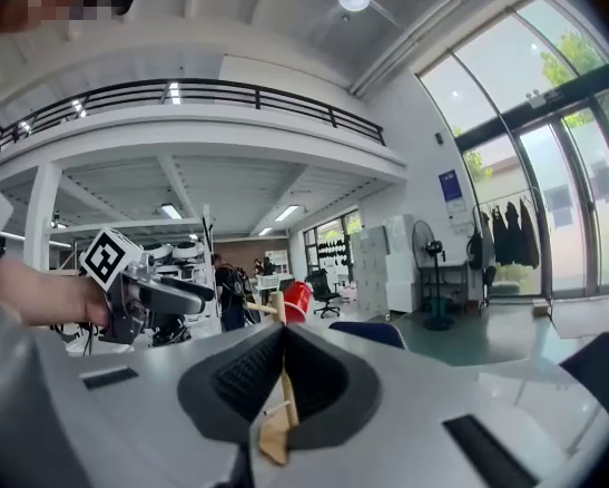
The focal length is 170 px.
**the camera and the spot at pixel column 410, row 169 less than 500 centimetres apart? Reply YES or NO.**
YES

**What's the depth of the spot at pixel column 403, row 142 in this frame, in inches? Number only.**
110.4

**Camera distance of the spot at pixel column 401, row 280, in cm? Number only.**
266.4

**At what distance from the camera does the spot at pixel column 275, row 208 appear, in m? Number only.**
4.098

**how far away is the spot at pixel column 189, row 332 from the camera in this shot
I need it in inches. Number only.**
59.5

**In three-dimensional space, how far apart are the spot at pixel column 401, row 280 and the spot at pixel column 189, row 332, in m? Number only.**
3.178

